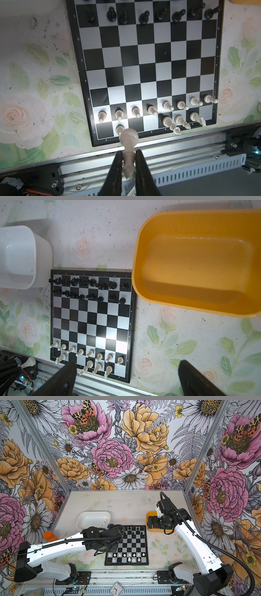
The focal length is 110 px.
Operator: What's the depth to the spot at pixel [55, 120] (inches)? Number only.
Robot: 8.6
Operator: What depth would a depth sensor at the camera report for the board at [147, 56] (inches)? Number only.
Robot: 8.0
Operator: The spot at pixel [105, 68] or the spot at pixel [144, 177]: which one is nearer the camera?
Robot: spot at pixel [144, 177]
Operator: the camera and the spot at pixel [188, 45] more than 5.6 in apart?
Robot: Yes.
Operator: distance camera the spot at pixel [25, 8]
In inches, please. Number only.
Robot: 6.8
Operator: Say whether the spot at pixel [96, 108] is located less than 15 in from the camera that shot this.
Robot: Yes.
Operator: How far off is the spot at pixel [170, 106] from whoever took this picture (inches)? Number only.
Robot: 8.3
